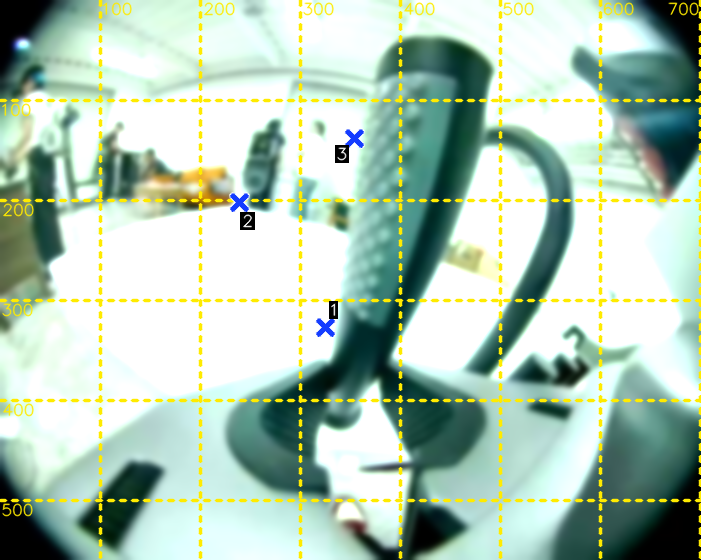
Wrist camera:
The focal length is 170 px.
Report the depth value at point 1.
About 82 cm
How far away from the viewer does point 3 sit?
About 240 cm
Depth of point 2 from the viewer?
About 230 cm
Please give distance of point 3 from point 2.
About 212 cm
